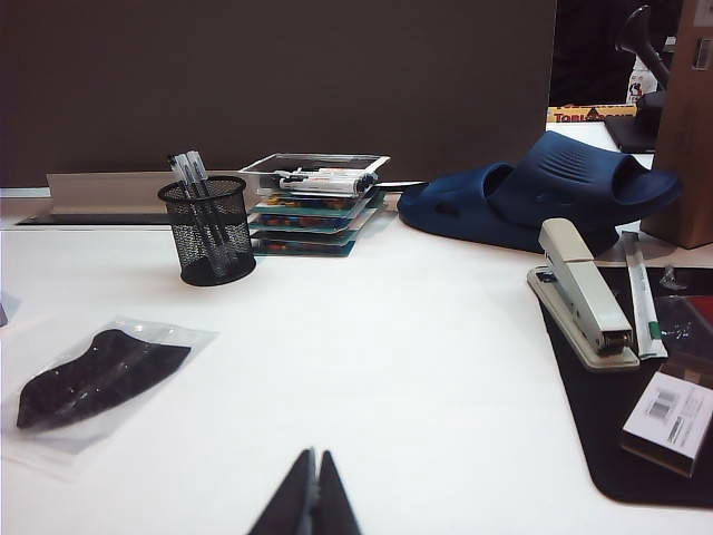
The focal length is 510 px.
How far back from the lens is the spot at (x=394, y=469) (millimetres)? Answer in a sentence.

The camera is separated from the spot at (x=394, y=469) by 306 mm.

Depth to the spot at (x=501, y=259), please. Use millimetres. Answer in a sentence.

The z-distance from the camera to the spot at (x=501, y=259) is 558 mm.

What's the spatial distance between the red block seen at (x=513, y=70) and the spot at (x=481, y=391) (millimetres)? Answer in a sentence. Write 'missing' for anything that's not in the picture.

missing

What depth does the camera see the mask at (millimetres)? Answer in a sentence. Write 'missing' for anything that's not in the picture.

The mask lies at roughly 412 mm from the camera.

